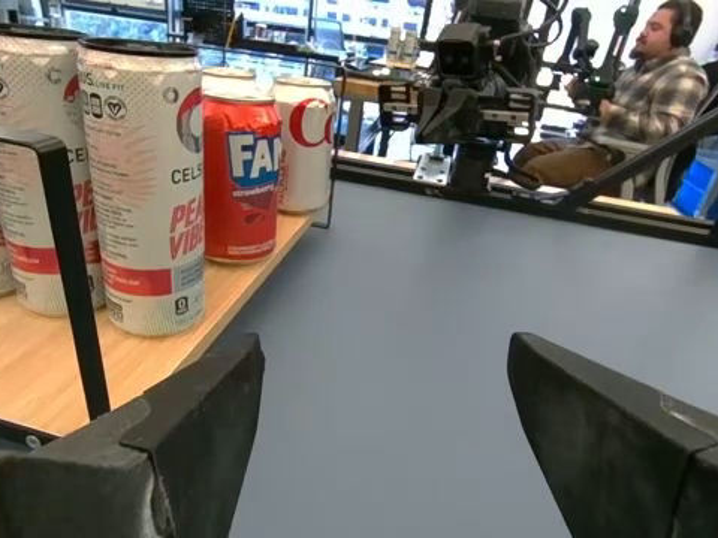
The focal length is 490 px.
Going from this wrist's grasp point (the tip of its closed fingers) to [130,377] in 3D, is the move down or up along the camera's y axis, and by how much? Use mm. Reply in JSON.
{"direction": "down", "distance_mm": 37}

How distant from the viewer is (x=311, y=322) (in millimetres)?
417

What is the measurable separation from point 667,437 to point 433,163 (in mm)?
787

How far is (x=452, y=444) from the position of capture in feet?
1.018

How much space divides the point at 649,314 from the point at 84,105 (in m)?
0.543

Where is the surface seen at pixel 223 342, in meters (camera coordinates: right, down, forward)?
(-0.106, 0.058, 0.376)

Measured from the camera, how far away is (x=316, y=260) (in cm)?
52.5

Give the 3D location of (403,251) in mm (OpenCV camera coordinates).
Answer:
(52, -20, 586)

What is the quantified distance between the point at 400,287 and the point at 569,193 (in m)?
0.404

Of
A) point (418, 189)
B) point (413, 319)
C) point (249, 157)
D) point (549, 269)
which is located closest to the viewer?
point (249, 157)

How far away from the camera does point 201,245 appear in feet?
0.967

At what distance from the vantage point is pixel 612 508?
0.241ft

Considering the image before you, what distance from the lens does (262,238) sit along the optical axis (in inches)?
14.64

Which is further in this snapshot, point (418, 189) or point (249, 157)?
point (418, 189)

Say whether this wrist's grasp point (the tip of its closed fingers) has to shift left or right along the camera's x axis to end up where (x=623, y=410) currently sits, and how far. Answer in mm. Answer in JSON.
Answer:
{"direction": "right", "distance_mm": 32}

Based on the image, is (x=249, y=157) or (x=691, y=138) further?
(x=691, y=138)

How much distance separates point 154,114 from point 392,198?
0.560 meters

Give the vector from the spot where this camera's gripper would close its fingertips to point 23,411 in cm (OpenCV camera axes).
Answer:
(-16.4, 4.6, 10.9)

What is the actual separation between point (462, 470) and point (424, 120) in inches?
16.15

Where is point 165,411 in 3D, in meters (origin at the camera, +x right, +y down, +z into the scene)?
(-0.028, 0.020, 0.068)

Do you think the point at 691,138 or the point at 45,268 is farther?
the point at 691,138

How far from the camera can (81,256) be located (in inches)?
6.87

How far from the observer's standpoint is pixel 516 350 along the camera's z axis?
0.343 ft

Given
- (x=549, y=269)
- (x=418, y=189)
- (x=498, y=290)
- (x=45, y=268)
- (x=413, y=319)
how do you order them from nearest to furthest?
(x=45, y=268) → (x=413, y=319) → (x=498, y=290) → (x=549, y=269) → (x=418, y=189)

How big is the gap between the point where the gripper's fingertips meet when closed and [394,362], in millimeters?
279

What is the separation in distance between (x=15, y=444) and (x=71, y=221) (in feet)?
0.463

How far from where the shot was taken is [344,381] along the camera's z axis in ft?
1.157
